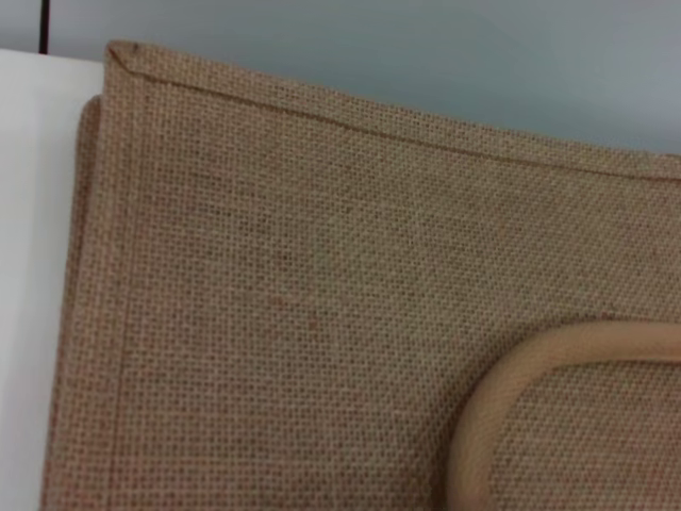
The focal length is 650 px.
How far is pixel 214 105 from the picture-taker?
246 mm

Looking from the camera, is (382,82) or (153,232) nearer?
(153,232)

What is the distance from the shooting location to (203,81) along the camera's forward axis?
24.6cm

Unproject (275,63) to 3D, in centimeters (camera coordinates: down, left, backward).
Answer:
(-8.7, 2.6, -29.1)

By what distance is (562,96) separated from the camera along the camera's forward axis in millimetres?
327

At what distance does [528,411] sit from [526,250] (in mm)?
67

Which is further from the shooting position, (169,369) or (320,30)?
(320,30)

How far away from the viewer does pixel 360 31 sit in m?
0.28

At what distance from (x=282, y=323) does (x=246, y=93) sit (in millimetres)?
93

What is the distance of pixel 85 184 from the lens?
222 mm

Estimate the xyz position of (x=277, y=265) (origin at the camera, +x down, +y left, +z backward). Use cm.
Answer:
(0.3, 2.0, -22.7)

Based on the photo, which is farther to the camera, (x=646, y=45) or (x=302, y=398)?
(x=646, y=45)

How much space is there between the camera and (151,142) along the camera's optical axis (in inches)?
9.05

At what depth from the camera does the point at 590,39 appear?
0.30 m

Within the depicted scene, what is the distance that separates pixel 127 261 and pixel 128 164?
36 mm

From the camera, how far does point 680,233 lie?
30.0 cm

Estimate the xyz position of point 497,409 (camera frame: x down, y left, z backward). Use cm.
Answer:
(5.1, -5.6, -22.1)

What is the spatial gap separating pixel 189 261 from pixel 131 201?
0.092ft

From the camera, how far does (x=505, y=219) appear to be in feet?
0.88

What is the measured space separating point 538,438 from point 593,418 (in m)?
0.03

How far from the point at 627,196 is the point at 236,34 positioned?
18.8cm
